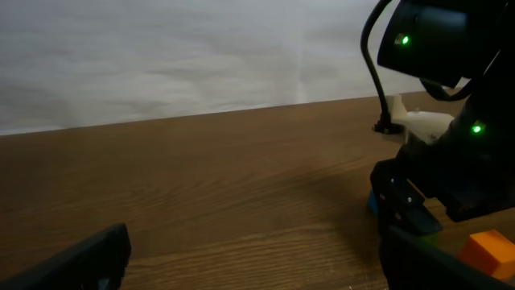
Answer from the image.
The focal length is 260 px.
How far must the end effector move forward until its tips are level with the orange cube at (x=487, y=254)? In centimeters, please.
9.5 cm

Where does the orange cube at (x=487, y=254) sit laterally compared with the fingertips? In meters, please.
Right: 0.190 m

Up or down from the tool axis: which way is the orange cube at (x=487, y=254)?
Down

